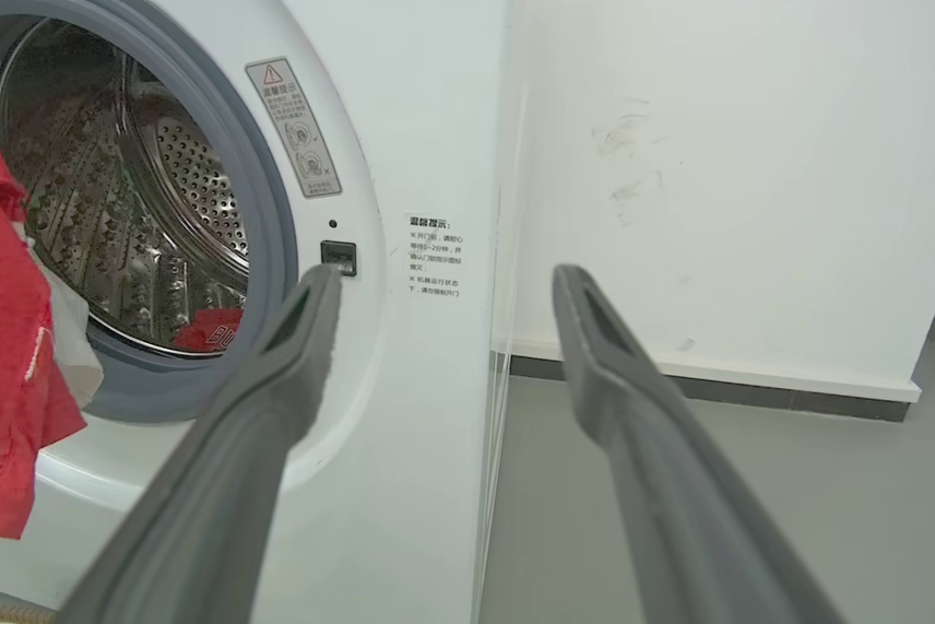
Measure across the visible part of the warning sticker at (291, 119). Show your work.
Real size ≈ 8.2 cm
Edge pixels: (265, 61), (327, 195)
Apparent size = sqrt((327 - 265)^2 + (195 - 61)^2) = 148 px
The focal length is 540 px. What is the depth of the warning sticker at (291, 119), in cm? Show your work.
Depth = focal length * real size / apparent size = 540 * 8.2 / 148 = 29.9 cm
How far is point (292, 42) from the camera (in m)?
0.291
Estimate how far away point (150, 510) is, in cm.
6.3
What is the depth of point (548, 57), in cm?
81.7
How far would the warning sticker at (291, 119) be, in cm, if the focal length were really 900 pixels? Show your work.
Depth = focal length * real size / apparent size = 900 * 8.2 / 148 = 49.9 cm
